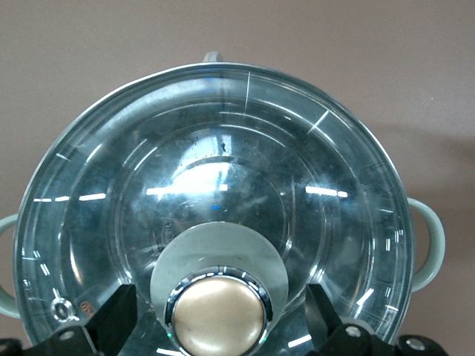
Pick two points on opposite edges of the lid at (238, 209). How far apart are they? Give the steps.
Real size ≈ 22.9 cm
Edge pixels: (21, 209), (407, 209)
Size in pixels = 407 − 21 = 386 px
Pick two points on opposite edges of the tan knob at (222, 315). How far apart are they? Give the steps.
Real size ≈ 3.9 cm
Edge pixels: (173, 315), (264, 315)
Size in pixels = 264 − 173 = 91 px
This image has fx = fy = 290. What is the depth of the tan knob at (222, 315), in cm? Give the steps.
Depth = focal length × real size ÷ size in pixels = 290 × 3.9 ÷ 91 = 12.4 cm
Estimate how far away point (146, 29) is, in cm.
28.9
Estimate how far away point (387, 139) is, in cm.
31.2
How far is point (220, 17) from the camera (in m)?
0.292
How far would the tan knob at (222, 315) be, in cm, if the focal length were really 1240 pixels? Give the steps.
Depth = focal length × real size ÷ size in pixels = 1240 × 3.9 ÷ 91 = 53.1 cm
